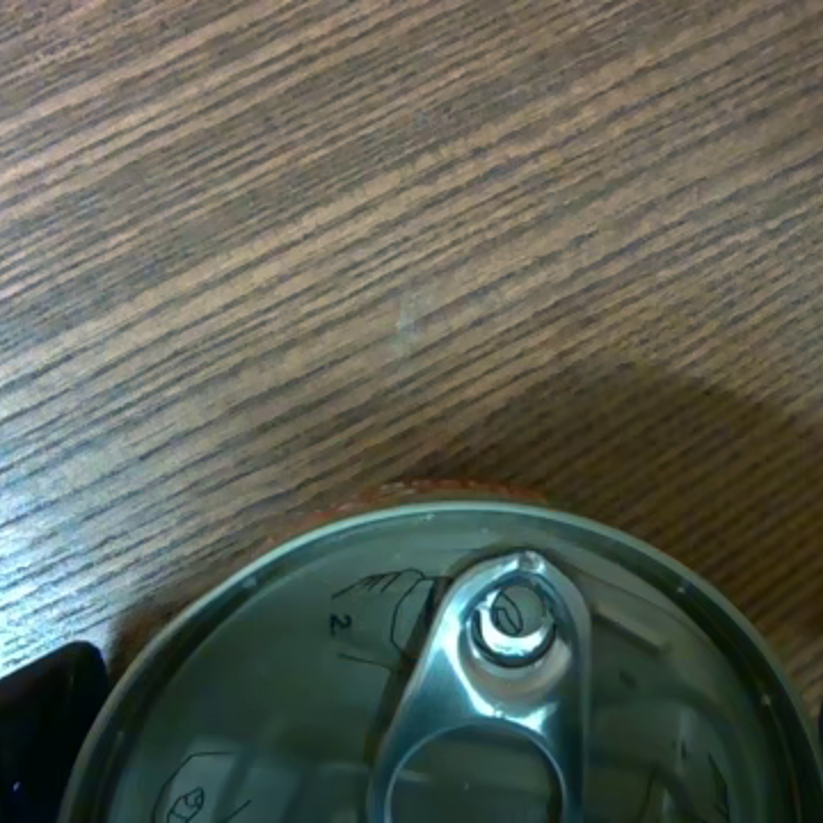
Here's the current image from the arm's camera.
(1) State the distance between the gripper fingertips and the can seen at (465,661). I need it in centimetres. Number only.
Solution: 2.0
